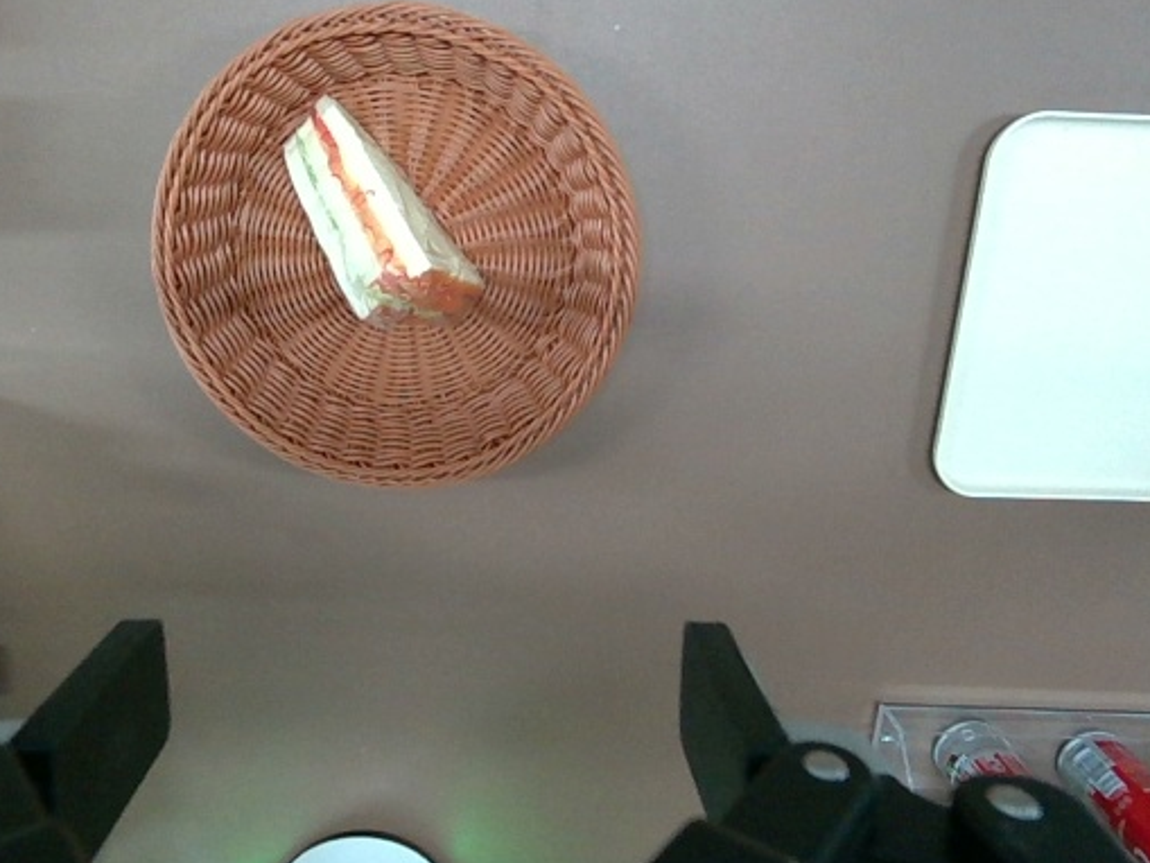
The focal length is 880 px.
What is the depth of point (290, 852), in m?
0.709
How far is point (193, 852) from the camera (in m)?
0.708
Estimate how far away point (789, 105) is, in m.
0.557
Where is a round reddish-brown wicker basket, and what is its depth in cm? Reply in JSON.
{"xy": [502, 145], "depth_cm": 54.7}
